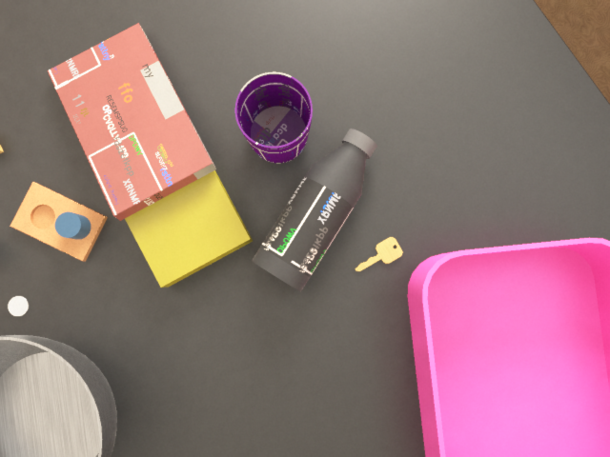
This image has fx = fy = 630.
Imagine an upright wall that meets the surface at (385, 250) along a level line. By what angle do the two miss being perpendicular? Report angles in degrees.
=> 0 degrees
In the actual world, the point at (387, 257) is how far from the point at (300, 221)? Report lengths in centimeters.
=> 9.9cm
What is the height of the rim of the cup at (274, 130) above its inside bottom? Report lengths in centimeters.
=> 8.6cm
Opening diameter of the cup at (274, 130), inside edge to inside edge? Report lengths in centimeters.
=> 6.1cm
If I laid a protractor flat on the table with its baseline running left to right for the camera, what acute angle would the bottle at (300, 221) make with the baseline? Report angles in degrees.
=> 58 degrees
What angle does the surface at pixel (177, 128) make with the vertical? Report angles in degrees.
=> 78 degrees
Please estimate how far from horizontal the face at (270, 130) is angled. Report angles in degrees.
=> 0 degrees
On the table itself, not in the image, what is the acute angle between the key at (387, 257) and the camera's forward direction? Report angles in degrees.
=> 62 degrees
